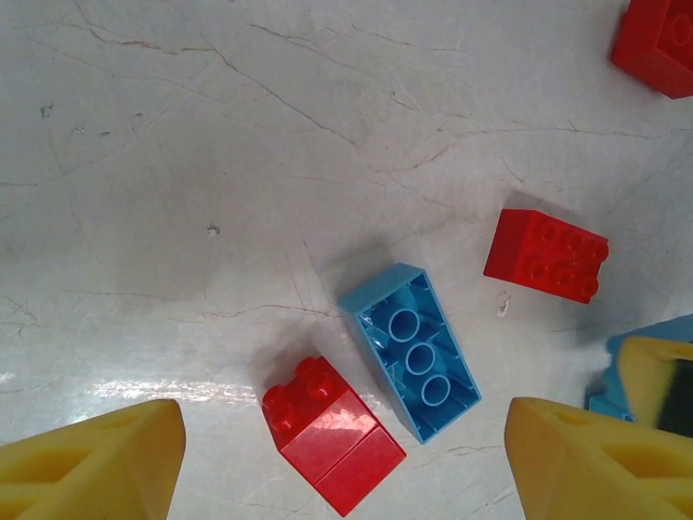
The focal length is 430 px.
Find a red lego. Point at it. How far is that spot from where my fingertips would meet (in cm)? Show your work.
Where the fingertips would meet: at (343, 422), depth ≈ 9.3 cm
Red lego: at (545, 254), depth ≈ 18.0 cm
Forward = object depth - fingertip depth = 18.0 - 9.3 = 8.7 cm
Right of the fingertips ≈ 8.6 cm
Down from the fingertips ≈ -3.8 cm
Distance = √(forward² + right² + down²) = √(8.7² + 8.6² + (-3.8)²) = 12.8 cm
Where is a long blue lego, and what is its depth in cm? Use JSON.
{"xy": [395, 311], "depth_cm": 15.5}
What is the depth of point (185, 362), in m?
0.154
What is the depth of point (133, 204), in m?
0.140
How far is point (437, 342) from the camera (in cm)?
17.2
